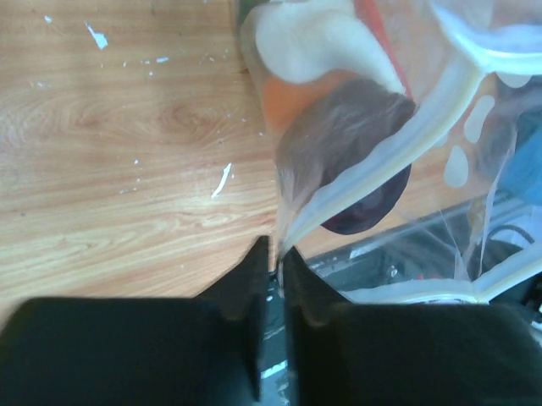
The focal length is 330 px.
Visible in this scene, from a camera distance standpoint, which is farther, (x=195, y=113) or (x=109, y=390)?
(x=195, y=113)

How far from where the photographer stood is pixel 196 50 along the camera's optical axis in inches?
9.93

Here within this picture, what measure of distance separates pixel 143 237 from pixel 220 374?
0.845ft

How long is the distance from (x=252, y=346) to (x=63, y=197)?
242 millimetres

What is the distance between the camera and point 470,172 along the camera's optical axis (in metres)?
0.487

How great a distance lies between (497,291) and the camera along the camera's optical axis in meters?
0.367

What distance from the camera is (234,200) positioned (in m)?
0.307

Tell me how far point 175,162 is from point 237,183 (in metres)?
0.059

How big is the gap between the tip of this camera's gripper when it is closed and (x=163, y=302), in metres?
0.115

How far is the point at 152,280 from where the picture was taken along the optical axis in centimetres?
29.0

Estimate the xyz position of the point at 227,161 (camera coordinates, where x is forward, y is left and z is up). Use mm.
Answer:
(292, 43, 40)

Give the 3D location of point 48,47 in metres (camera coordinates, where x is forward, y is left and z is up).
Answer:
(0.208, 0.145, 0.101)

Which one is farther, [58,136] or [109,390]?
[58,136]

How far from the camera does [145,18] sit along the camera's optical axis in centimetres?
22.9

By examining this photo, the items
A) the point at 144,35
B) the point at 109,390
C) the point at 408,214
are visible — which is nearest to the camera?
the point at 109,390

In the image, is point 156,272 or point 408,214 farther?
point 408,214

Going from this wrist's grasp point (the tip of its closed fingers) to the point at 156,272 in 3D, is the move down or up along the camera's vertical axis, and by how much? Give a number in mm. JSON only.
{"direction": "down", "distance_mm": 40}

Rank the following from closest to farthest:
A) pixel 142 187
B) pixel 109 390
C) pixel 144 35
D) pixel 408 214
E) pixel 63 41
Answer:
1. pixel 109 390
2. pixel 63 41
3. pixel 144 35
4. pixel 142 187
5. pixel 408 214

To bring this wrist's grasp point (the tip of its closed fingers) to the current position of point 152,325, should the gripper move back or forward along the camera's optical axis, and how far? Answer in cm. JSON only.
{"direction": "back", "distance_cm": 11.6}

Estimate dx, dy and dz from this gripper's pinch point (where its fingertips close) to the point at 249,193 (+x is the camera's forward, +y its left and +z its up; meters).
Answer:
(0.163, 0.024, 0.030)

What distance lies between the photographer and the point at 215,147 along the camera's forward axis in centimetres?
28.3

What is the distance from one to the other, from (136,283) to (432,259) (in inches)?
15.37

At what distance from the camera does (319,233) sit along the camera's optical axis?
1.229 ft

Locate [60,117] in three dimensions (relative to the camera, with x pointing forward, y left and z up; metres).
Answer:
(0.222, 0.146, 0.060)

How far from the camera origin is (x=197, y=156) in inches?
10.92

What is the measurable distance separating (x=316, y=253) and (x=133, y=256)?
0.643ft

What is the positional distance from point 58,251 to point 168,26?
0.185 metres
